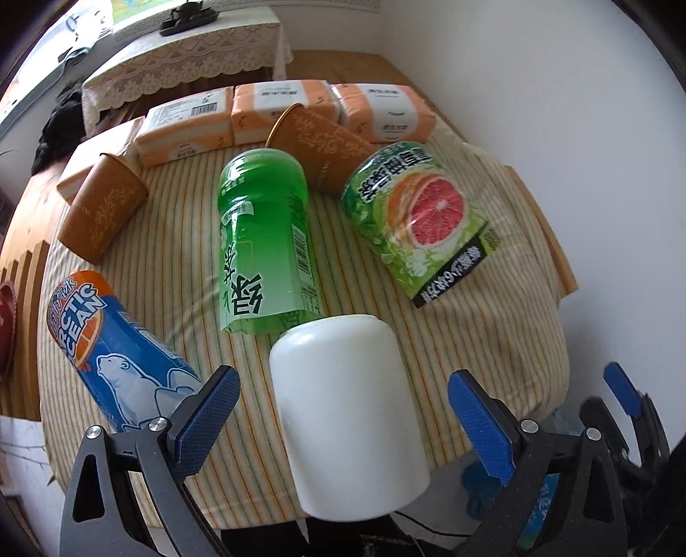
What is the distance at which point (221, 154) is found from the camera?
0.23 meters

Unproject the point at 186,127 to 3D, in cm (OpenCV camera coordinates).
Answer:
(-16.0, -16.7, 19.2)

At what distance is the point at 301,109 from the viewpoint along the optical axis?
0.589 feet

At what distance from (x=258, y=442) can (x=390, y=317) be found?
13.5cm

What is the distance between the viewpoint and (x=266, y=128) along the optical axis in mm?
227

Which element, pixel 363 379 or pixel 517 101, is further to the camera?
pixel 517 101

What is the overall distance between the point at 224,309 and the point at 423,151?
0.16 m

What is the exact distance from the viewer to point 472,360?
20.1 centimetres

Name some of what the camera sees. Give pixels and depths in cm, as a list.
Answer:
- striped cloth [493,343]: 20.9 cm
- green bottle [266,244]: 14.0 cm
- white cup [347,416]: 10.3 cm

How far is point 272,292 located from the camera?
13.3 cm

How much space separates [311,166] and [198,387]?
17.4 cm

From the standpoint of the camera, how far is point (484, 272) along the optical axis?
23.2 cm

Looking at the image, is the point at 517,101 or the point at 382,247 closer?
the point at 382,247

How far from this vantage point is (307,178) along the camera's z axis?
201mm

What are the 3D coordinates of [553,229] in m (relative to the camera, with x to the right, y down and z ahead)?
(0.669, -0.199, 0.632)

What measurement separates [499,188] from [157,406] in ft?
1.47

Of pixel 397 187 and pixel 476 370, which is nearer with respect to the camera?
pixel 397 187

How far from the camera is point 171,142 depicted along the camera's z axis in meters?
0.20
